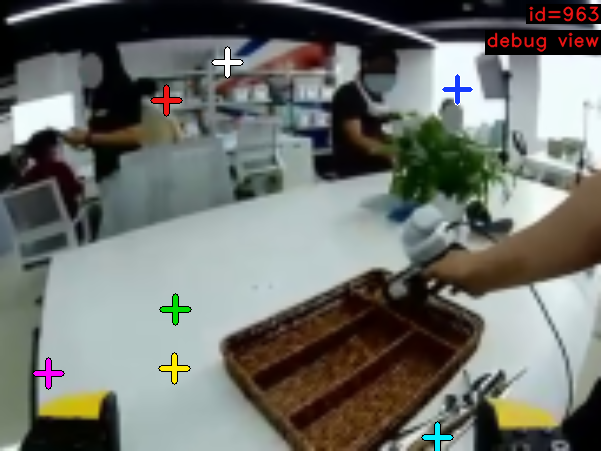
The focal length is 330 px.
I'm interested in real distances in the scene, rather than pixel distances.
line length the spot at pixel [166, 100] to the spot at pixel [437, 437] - 4.84 metres.
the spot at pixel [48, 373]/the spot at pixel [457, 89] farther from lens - The spot at pixel [457, 89].
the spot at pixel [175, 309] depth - 0.61 metres.
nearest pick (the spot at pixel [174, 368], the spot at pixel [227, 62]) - The spot at pixel [174, 368].
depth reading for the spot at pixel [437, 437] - 0.32 metres.
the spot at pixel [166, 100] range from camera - 4.15 metres.
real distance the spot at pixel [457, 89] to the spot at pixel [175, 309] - 5.95 metres.
